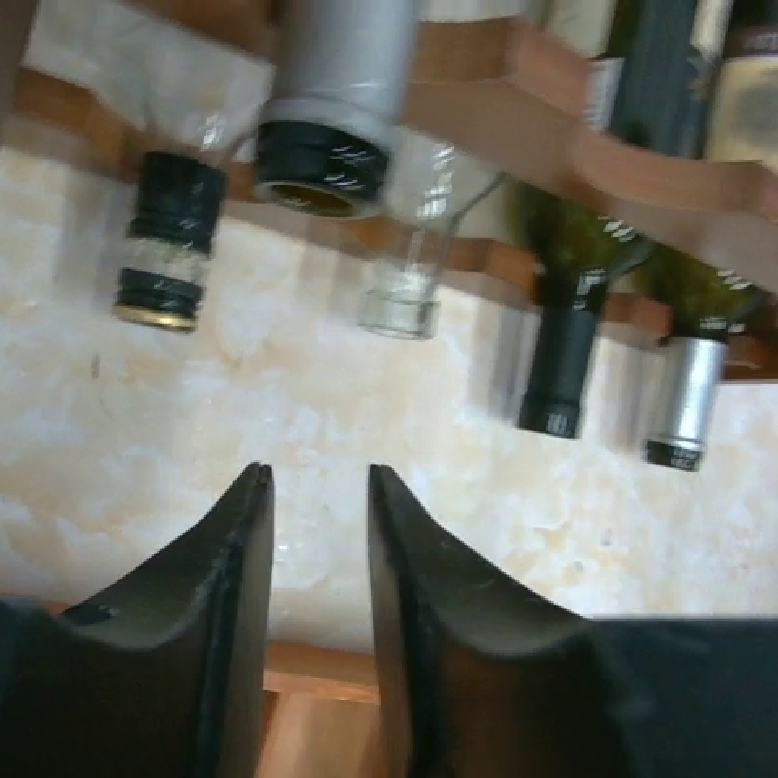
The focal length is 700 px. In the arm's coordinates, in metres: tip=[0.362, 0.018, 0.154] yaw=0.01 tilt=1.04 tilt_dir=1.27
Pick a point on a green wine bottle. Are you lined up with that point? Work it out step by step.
Green wine bottle: at (639, 109)
Spot straight below the gripper: (158, 468)
Gap right in the image ≈ 0.181 m
Gap up in the image ≈ 0.150 m
Image right, in the arm's axes = (cos(yaw), sin(yaw)) = (cos(0.01), sin(0.01)) = (1.000, 0.010)
Image up, in the arm's axes = (-sin(yaw), cos(yaw)) = (-0.010, 1.000)
Move = gap right * image right + gap up * image up = 0.181 * (1.000, 0.010) + 0.150 * (-0.010, 1.000) = (0.179, 0.152) m
Goal = tip + move = (0.362, 0.018) + (0.179, 0.152) = (0.541, 0.170) m
Length of the move = sqrt(0.179^2 + 0.152^2) = 0.235 m
Lined up (within 0.02 m)? 0.235 >= 0.02, so no
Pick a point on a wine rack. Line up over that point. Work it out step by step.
Wine rack: at (496, 89)
Spot straight below the gripper: (158, 468)
Gap right in the image ≈ 0.035 m
Gap up in the image ≈ 0.087 m
Image right, in the arm's axes = (cos(yaw), sin(yaw)) = (cos(0.01), sin(0.01)) = (1.000, 0.010)
Image up, in the arm's axes = (-sin(yaw), cos(yaw)) = (-0.010, 1.000)
Move = gap right * image right + gap up * image up = 0.035 * (1.000, 0.010) + 0.087 * (-0.010, 1.000) = (0.034, 0.087) m
Goal = tip + move = (0.362, 0.018) + (0.034, 0.087) = (0.396, 0.105) m
Length of the move = sqrt(0.034^2 + 0.087^2) = 0.093 m
Already lined up (within 0.02 m)? 0.093 >= 0.02, so no
